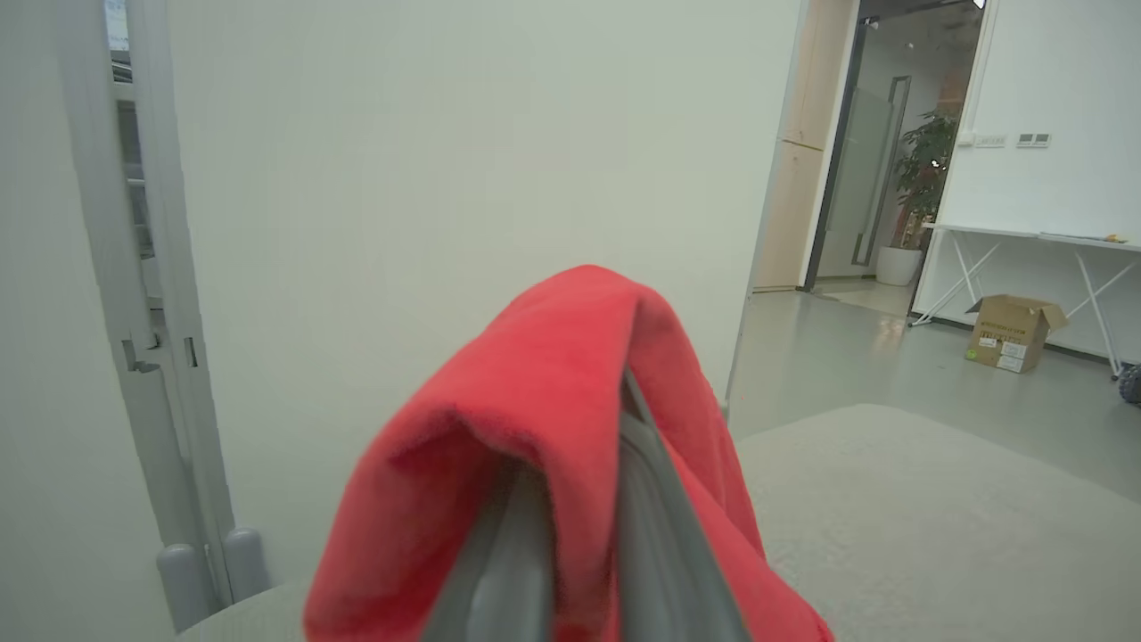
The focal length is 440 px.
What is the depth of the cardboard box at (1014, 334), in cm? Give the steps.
Real span ≈ 37.5 cm
Edge pixels: (1009, 370), (1020, 297)
Apparent span = sqrt((1020 - 1009)^2 + (370 - 297)^2) = 74 px
Depth = focal length * real span / apparent span = 440 * 37.5 / 74 = 223.0 cm
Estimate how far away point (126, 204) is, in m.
0.43
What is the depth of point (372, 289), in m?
0.58
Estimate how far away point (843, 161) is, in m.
3.73
